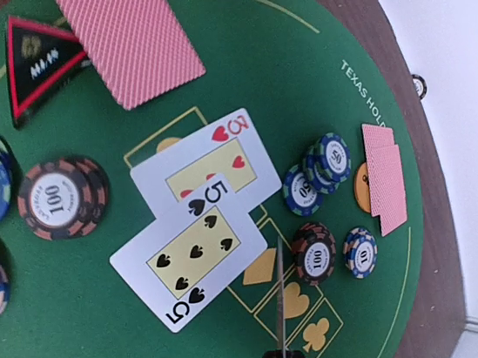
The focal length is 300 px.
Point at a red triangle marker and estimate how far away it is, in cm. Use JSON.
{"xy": [45, 56], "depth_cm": 10.7}
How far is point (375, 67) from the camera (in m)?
0.287
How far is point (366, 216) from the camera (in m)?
0.274
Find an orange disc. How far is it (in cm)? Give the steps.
Position in the image: (361, 178)
Edge pixels: (360, 167), (363, 210)
Size in the image = √((363 - 360)² + (210 - 167)²) = 43 px
Real size ≈ 4.0 cm
Distance = focal length · real size / size in the image = 300 · 4.0 / 43 = 27.9 cm
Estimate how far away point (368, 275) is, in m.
0.280
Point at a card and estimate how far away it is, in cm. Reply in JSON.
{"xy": [187, 256], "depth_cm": 17.1}
